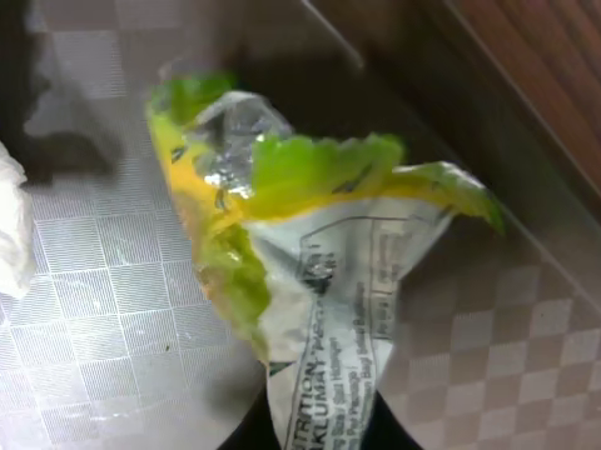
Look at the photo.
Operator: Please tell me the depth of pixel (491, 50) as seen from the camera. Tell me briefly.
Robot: Approximately 9.1 centimeters.
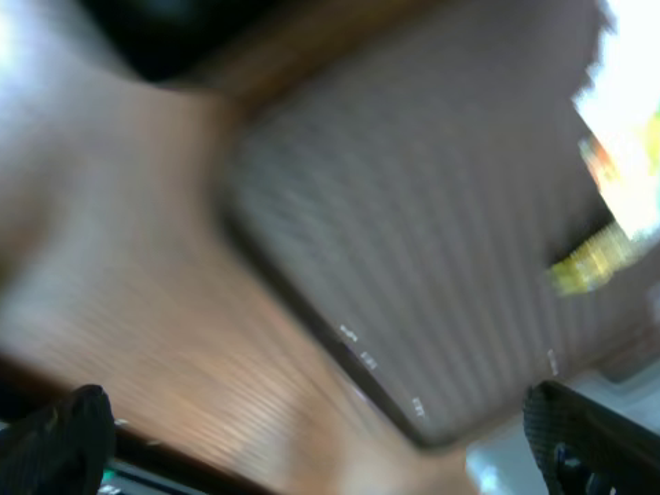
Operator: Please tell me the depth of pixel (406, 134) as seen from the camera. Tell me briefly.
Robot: Approximately 23.6 centimeters.
